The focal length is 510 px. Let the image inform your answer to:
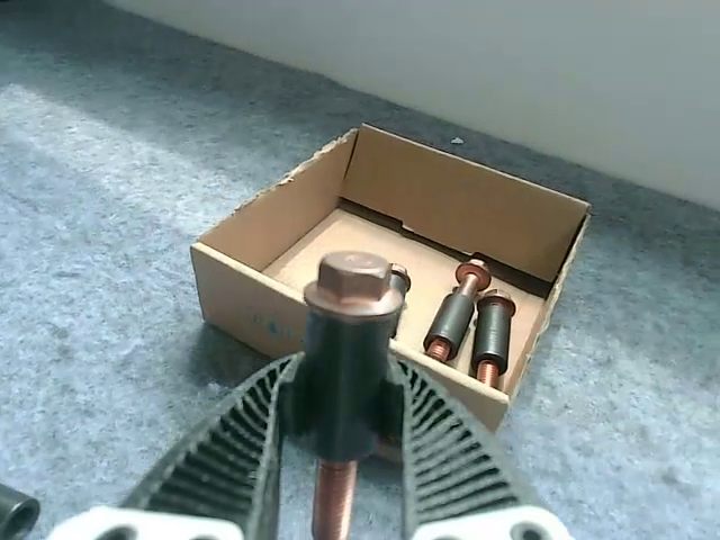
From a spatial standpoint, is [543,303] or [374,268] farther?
[543,303]

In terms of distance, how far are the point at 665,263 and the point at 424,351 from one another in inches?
7.55

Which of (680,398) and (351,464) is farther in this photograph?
(680,398)

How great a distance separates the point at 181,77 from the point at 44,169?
0.586ft

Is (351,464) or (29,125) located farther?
(29,125)

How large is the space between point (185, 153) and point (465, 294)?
240 mm

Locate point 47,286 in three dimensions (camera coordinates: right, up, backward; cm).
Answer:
(-17.1, -0.8, -26.8)

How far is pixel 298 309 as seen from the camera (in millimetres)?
212

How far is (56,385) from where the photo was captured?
0.226 m

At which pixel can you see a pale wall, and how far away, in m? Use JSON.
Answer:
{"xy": [540, 68], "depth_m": 0.407}

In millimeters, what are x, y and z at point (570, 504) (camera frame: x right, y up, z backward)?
(81, -96, -210)

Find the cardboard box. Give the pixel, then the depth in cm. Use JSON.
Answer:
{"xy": [250, 295], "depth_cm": 22.4}

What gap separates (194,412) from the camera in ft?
0.732

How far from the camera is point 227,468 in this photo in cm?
8.6

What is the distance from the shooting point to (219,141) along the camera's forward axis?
400 millimetres

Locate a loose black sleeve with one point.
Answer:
[14,519]

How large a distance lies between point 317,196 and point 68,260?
0.476ft

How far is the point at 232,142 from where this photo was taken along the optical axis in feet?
1.313

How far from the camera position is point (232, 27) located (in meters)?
0.534

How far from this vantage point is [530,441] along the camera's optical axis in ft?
0.753
